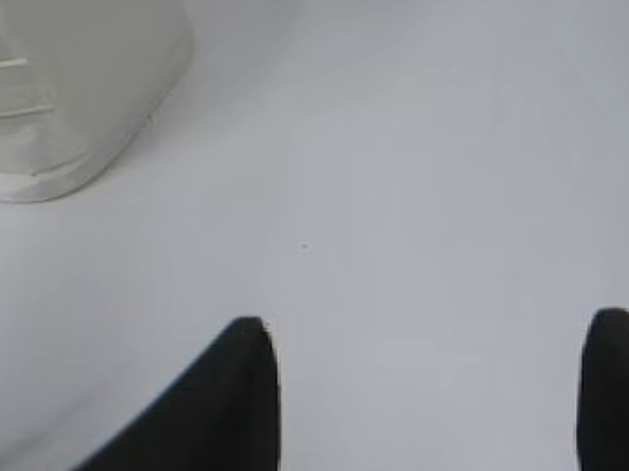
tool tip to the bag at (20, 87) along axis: 243 mm
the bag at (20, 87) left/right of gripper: left
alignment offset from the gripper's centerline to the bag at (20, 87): left by 156 mm and down by 33 mm
